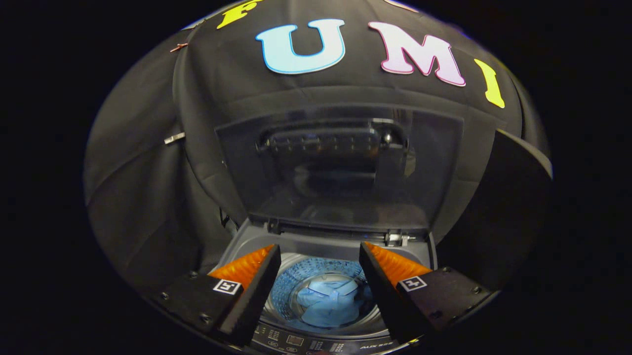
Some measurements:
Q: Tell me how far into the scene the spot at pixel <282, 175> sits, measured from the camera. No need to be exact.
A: That's 24 centimetres.
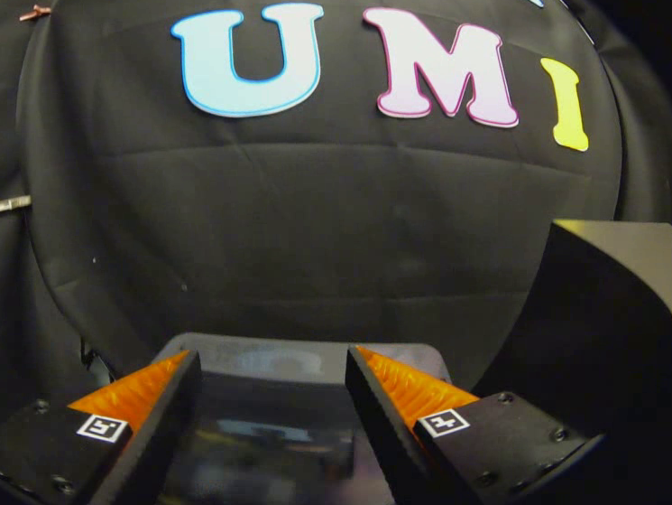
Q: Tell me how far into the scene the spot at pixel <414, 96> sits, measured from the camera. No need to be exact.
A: That's 52 centimetres.
